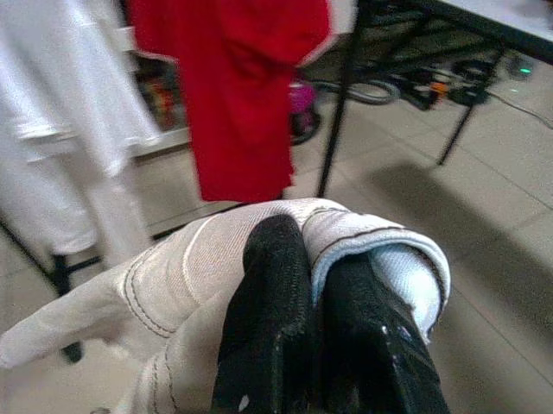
**Please give distance of the spot at pixel (138, 222) from the cloth at (181, 284).
[A] 27.3 inches
[B] 6.0 inches
[C] 58.3 inches
[D] 12.8 inches**
A

**Which is nearer to us in this shot, the cloth at (181, 284) or the spot at pixel (114, 65)?
[A] the cloth at (181, 284)
[B] the spot at pixel (114, 65)**
A

**Give me the direct distance from the spot at pixel (328, 290) to the spot at pixel (328, 153).
[A] 106.0 inches
[B] 35.9 inches
[C] 61.6 inches**
B

**I'm wondering how far the spot at pixel (114, 65) is from the spot at pixel (530, 352).
[A] 42.2 inches
[B] 30.0 inches**
A

**How much is the distance from the spot at pixel (98, 141) to the spot at pixel (154, 274)?
[A] 10.8 inches
[B] 19.6 inches
[C] 5.9 inches
[D] 35.6 inches**
B

**In this picture, how far from the camera is the spot at pixel (138, 222)?
[A] 44.0 inches
[B] 29.9 inches
[C] 95.1 inches
[D] 64.7 inches**
B

